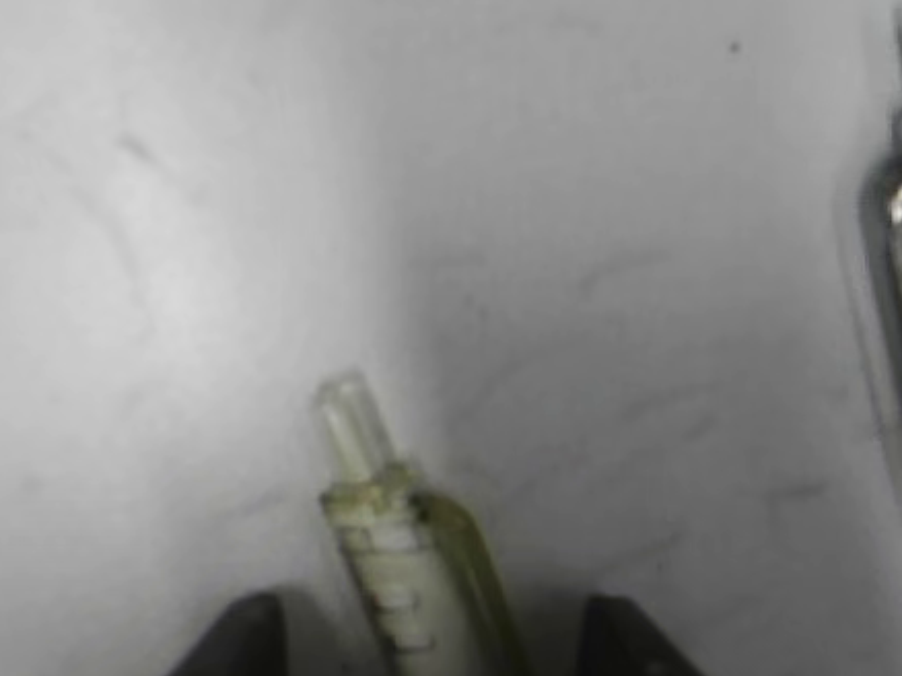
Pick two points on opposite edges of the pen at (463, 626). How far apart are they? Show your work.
Actual size ≈ 1.5 cm
Opposite edges: (390, 657), (508, 607)
Size in pixels = √((508 - 390)² + (657 - 607)²) = 128 px
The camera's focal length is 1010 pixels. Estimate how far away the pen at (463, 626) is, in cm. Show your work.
Depth = focal length × actual size / size in pixels = 1010 × 1.5 / 128 = 11.8 cm
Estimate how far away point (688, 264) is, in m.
0.118
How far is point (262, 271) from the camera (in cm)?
11.7
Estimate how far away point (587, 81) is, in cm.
11.4
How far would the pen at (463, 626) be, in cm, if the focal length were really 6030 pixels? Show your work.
Depth = focal length × actual size / size in pixels = 6030 × 1.5 / 128 = 70.7 cm
